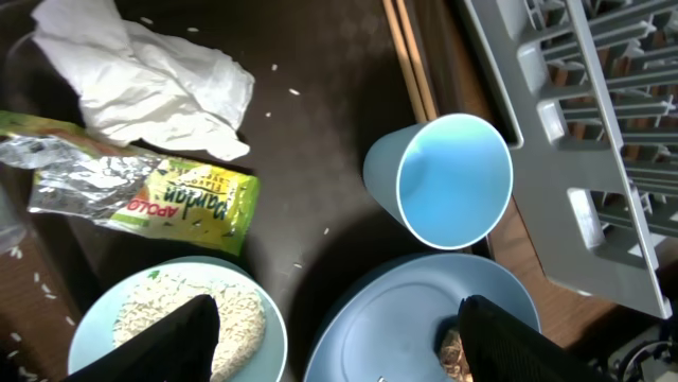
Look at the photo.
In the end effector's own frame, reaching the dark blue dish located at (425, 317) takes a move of 7.4 centimetres to the right, 15.9 centimetres down and 15.0 centimetres forward.
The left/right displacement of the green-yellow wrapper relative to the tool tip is 12.1 centimetres to the left.
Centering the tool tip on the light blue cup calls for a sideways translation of 7.8 centimetres to the right.
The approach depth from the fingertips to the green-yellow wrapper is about 12.1 centimetres.
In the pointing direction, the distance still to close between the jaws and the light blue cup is 15.2 centimetres.
